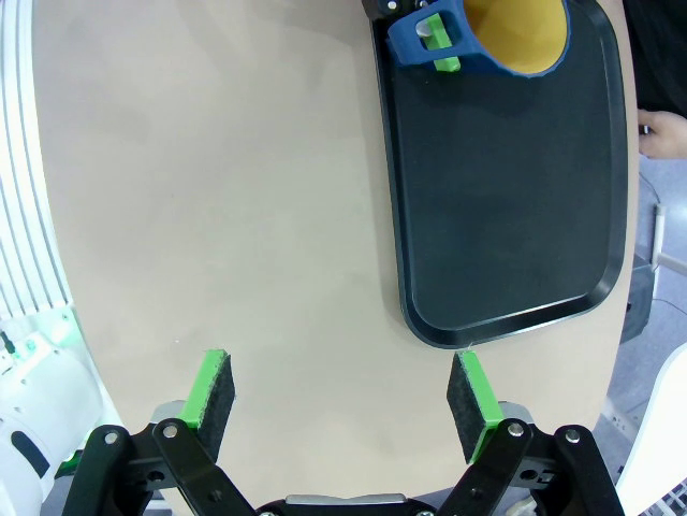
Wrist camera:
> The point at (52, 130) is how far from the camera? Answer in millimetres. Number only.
250
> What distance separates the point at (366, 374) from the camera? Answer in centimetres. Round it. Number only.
36
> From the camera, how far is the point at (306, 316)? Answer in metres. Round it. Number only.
0.33
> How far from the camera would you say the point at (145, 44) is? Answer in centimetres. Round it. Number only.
24
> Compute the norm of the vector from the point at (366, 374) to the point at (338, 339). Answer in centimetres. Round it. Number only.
5
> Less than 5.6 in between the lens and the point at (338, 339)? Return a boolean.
False
